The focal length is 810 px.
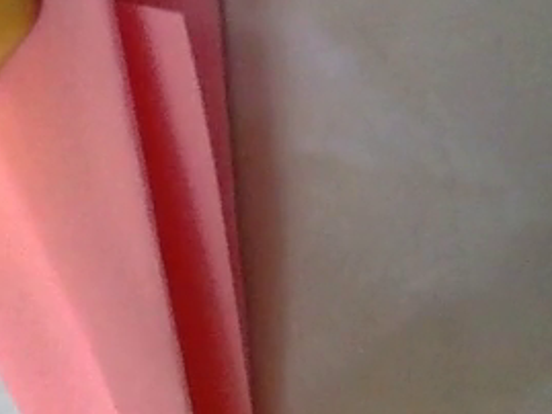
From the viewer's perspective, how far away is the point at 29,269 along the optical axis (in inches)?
3.96

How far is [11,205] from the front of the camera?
0.324 feet

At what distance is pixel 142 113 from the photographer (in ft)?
0.248

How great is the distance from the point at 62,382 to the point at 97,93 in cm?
4.4

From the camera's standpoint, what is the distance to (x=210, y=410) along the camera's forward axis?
81mm

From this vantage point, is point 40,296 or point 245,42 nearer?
point 245,42

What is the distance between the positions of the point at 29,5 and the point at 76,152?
1.5 centimetres

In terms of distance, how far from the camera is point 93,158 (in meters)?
0.082

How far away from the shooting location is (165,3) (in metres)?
0.071

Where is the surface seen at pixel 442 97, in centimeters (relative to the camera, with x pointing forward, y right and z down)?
(5.6, 1.1, -0.7)

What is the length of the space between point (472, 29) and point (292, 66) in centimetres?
1.6

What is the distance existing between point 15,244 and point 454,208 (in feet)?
0.208

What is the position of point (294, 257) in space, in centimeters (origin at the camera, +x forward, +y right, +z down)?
(7.0, 0.1, 0.4)

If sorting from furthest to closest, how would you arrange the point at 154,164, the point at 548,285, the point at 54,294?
the point at 54,294 > the point at 154,164 > the point at 548,285

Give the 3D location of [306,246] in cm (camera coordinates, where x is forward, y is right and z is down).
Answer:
(6.9, 0.2, 0.3)

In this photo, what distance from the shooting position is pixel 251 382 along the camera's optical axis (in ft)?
0.256

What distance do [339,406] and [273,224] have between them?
17 millimetres

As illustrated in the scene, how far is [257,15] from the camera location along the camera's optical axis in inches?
2.59

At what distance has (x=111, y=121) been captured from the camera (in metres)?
0.078

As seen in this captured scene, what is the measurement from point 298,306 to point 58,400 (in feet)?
0.165

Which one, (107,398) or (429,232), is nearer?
(429,232)

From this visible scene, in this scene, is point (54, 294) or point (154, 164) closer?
point (154, 164)

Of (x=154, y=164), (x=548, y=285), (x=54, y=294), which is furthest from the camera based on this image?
(x=54, y=294)
